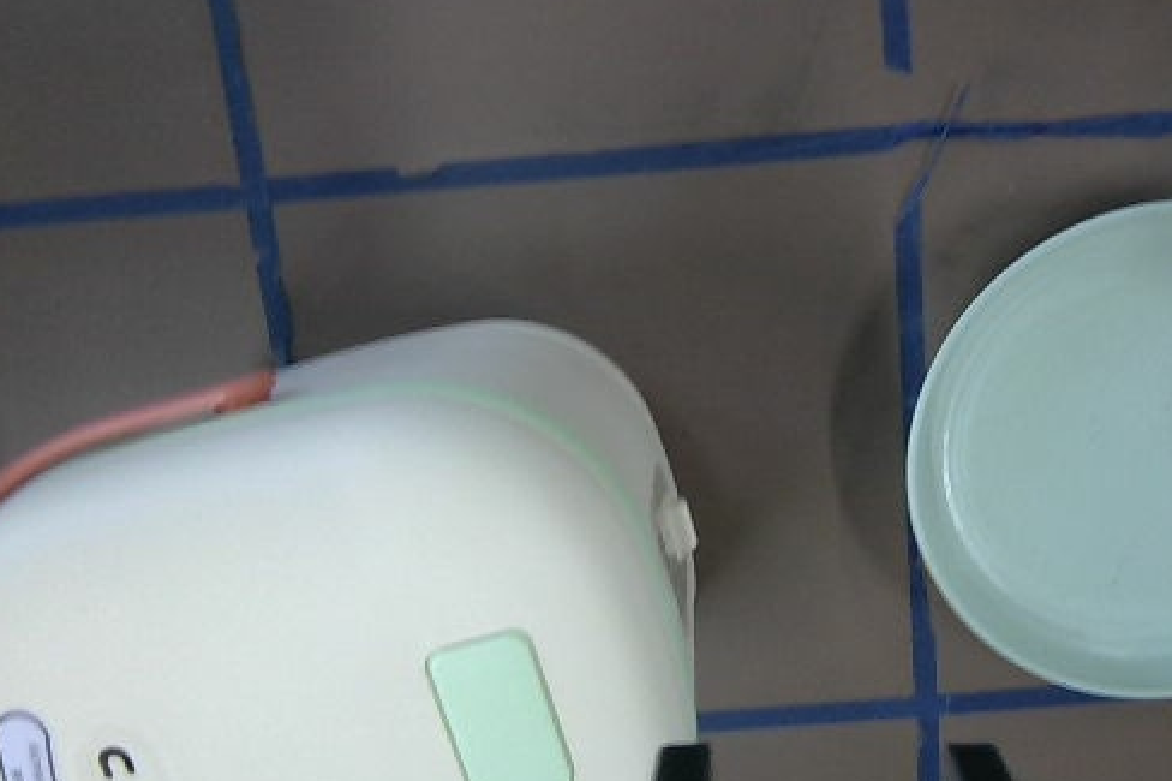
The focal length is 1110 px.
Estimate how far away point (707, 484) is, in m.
0.446
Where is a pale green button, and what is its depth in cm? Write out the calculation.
Pixel: (491, 693)
Endpoints: (452, 737), (550, 704)
Apparent size = sqrt((550 - 452)^2 + (737 - 704)^2) = 103 px
Actual size ≈ 2.5 cm
Depth = focal length * actual size / apparent size = 1110 * 2.5 / 103 = 26.9 cm
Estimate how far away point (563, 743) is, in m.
0.269
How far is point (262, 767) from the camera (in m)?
0.268
